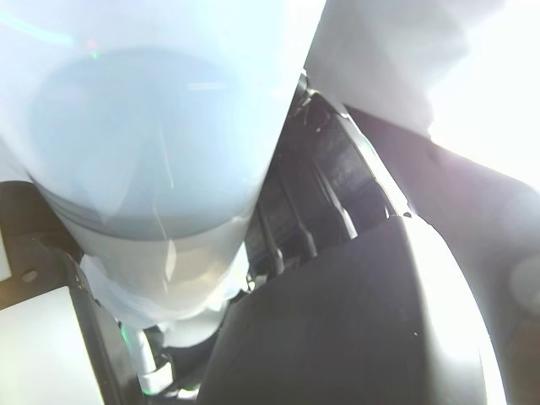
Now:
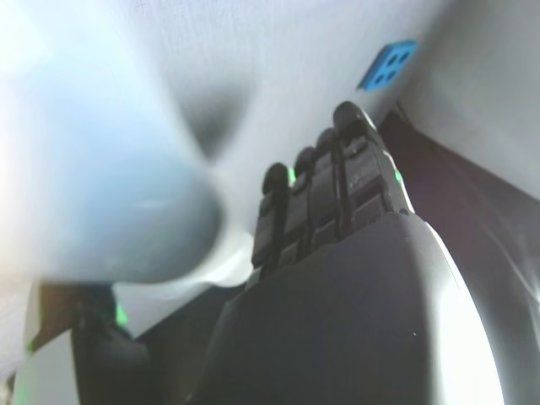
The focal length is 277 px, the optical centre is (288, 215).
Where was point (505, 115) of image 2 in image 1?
[343, 53]
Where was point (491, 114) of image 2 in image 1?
[334, 55]
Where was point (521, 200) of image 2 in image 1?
[374, 127]
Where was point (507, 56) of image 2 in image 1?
out of view
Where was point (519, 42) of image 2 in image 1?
out of view
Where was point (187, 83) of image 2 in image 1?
out of view
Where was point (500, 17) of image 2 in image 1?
out of view
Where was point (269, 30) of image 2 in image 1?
out of view
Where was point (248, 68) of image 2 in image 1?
out of view
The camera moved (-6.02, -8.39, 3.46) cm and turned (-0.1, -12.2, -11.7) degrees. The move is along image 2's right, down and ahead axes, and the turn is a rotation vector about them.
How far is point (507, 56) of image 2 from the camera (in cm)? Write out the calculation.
Match in image 1: out of view, so can't triangulate
Depth by eye ≈ 30.0 cm
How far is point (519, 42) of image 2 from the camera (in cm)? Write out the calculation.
Match in image 1: out of view, so can't triangulate
Depth by eye ≈ 28.3 cm
